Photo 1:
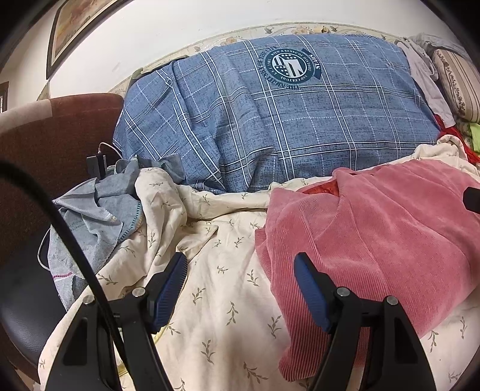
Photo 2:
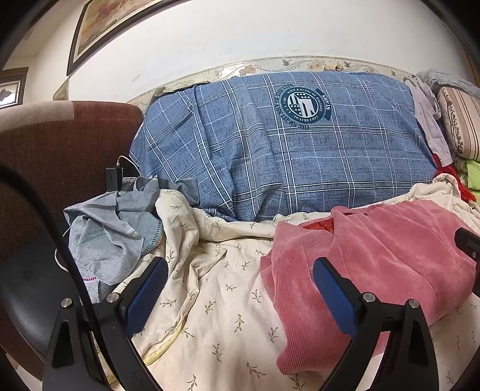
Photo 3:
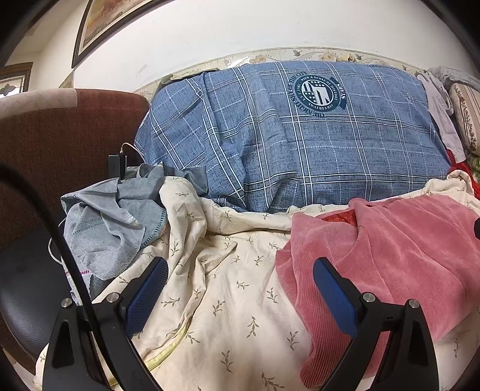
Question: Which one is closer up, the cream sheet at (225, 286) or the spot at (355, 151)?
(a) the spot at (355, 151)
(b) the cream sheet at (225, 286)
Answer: (b)

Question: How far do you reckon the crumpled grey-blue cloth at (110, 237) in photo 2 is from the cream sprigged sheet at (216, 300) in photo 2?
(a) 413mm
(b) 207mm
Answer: (b)

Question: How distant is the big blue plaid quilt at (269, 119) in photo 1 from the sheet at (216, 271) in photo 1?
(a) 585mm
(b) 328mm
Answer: (b)

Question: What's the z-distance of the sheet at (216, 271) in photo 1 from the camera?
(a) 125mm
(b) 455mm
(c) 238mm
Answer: (c)

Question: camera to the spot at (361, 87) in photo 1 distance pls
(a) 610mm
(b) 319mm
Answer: (b)

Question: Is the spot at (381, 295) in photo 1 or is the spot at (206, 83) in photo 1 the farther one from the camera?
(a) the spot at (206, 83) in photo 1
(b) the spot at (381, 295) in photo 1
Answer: (a)

